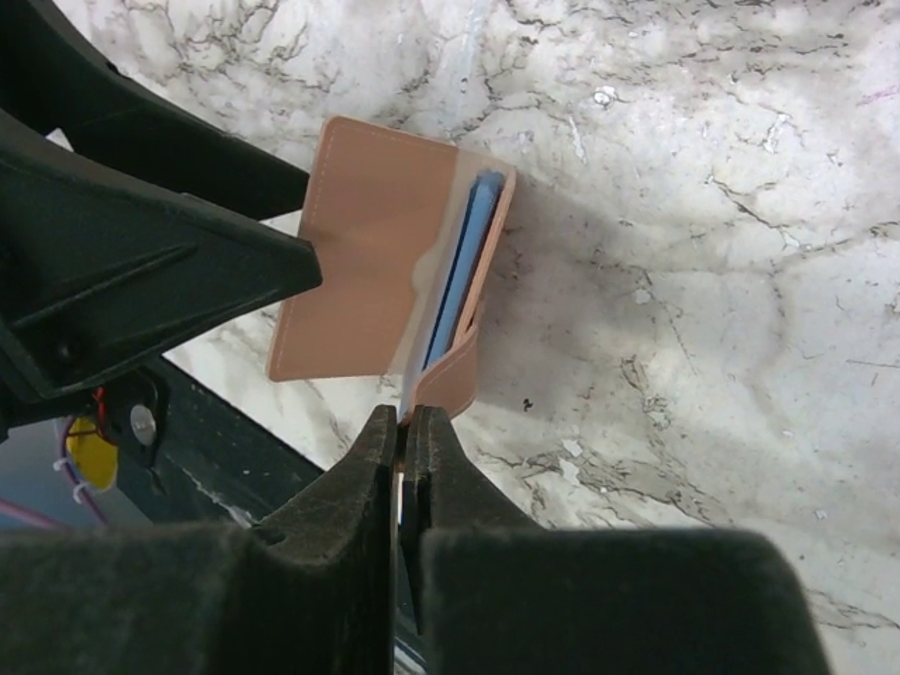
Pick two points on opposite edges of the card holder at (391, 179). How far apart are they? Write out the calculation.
True span ≈ 9.7 cm
Edges: (372, 374), (417, 137)
Span in the image = √((417 - 372)² + (374 - 137)²) = 241 px
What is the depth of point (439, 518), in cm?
7.9
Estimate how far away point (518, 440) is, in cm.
26.1
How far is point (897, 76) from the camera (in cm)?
17.1
